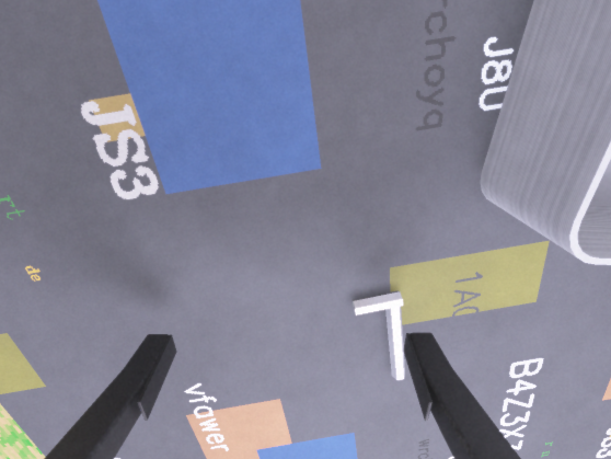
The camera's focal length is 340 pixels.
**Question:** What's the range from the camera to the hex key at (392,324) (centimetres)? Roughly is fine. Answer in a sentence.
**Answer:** Relative to the camera, the hex key at (392,324) sits at a depth of 16 centimetres.

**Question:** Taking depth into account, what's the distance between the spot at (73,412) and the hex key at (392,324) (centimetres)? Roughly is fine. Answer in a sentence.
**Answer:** The hex key at (392,324) lies at a distance from the spot at (73,412) of about 18 centimetres.

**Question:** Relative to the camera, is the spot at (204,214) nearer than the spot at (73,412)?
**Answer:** yes

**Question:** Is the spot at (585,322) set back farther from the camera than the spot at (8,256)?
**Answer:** yes

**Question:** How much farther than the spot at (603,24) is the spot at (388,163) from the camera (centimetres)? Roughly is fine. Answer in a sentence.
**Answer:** From the viewpoint, the spot at (388,163) is farther than the spot at (603,24) by approximately 5 centimetres.

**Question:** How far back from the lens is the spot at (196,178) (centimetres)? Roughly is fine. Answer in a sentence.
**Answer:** The camera sees the spot at (196,178) at a depth of 13 centimetres.

